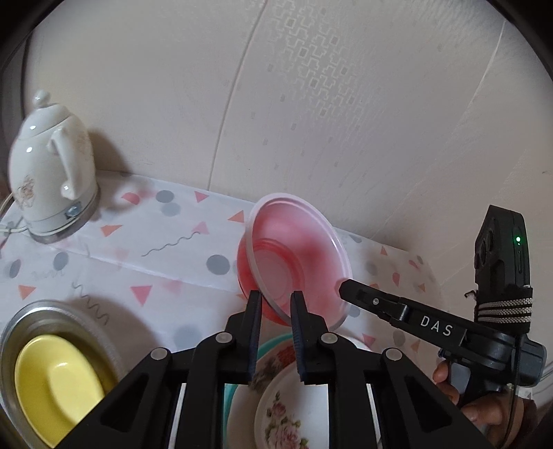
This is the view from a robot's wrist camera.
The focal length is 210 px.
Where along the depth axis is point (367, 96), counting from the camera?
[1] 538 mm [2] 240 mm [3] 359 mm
2

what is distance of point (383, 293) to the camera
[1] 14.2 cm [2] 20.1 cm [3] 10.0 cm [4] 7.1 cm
1

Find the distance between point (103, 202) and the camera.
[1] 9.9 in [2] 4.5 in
1

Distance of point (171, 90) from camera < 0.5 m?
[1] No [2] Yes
2

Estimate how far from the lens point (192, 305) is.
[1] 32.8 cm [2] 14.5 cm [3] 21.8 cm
3

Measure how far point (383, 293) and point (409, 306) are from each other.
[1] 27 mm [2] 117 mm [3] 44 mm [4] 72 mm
3

